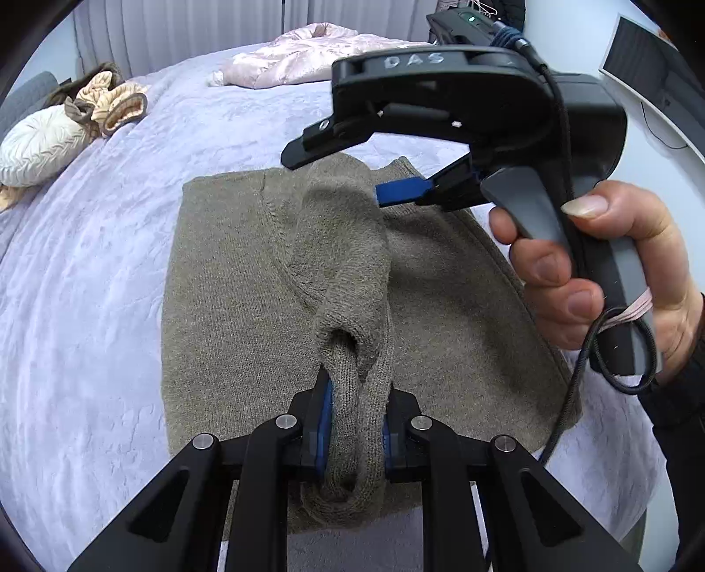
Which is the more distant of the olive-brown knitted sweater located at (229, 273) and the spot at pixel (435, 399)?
The olive-brown knitted sweater located at (229, 273)
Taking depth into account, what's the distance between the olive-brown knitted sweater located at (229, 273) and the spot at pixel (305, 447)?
13.3 centimeters
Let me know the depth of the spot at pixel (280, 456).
6.3 centimeters
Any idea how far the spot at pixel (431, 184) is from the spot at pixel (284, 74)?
49.9 centimeters
